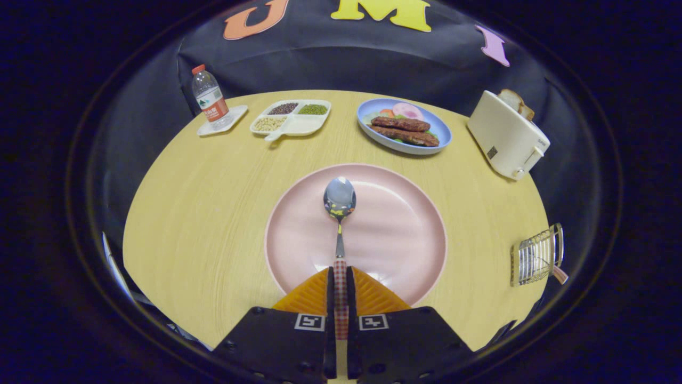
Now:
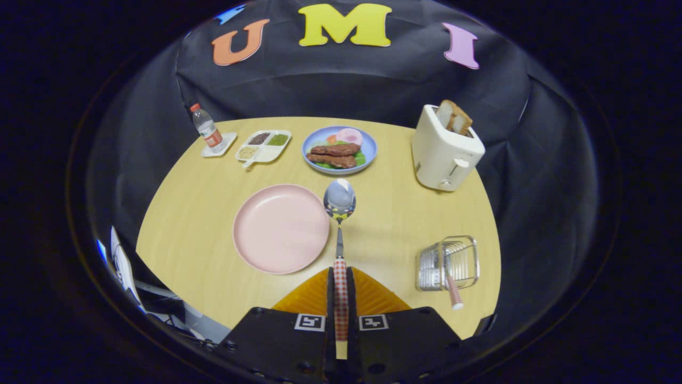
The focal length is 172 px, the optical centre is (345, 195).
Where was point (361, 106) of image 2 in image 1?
[401, 85]
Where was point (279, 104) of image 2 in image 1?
[301, 78]
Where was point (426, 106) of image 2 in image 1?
[487, 93]
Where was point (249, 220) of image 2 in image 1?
[291, 228]
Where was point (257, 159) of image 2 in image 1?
[287, 130]
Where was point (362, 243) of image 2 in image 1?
[471, 247]
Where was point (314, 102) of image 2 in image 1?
[346, 76]
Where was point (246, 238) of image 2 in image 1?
[293, 264]
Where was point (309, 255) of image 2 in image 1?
[423, 279]
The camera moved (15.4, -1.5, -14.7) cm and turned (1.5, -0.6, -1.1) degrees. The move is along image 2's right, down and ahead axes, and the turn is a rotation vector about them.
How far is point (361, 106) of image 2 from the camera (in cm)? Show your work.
In image 1: (401, 85)
Lens distortion: too large to triangulate
Estimated depth ~ 63.9 cm
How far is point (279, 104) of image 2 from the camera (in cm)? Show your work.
In image 1: (301, 78)
Lens distortion: too large to triangulate
Estimated depth ~ 63.9 cm
